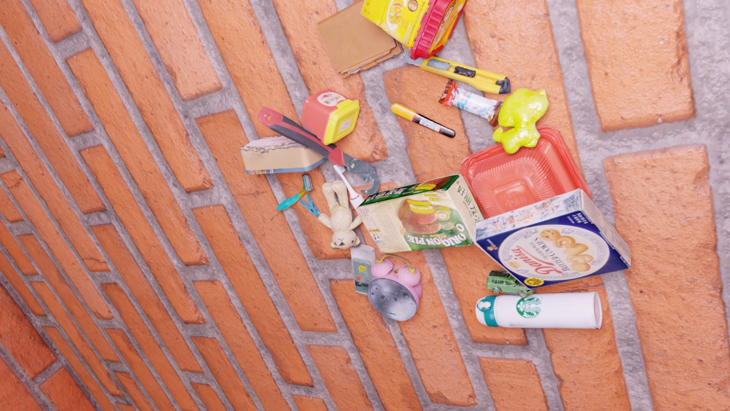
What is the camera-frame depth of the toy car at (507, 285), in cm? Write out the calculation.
Opposite edges: (486, 285), (533, 289)
True size parallel to the image plane ≈ 9.1 cm
Size in the image = sqrt((533 - 486)^2 + (289 - 285)^2) = 47 px
Focal length ≈ 520 px
Depth = focal length * true size / size in the image = 520 * 9.1 / 47 = 100.7 cm
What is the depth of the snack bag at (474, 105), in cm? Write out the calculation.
Opposite edges: (444, 90), (498, 113)
True size parallel to the image plane ≈ 9.7 cm
Size in the image = sqrt((498 - 444)^2 + (113 - 90)^2) = 59 px
Depth = focal length * true size / size in the image = 520 * 9.7 / 59 = 85.5 cm
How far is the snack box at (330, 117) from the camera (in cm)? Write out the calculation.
Opposite edges: (300, 117), (358, 117)
True size parallel to the image plane ≈ 10.6 cm
Size in the image = 358 - 300 = 58 px
Depth = focal length * true size / size in the image = 520 * 10.6 / 58 = 95.0 cm
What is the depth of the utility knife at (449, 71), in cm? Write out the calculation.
Opposite edges: (403, 57), (510, 88)
True size parallel to the image plane ≈ 18.0 cm
Size in the image = sqrt((510 - 403)^2 + (88 - 57)^2) = 111 px
Depth = focal length * true size / size in the image = 520 * 18.0 / 111 = 84.3 cm
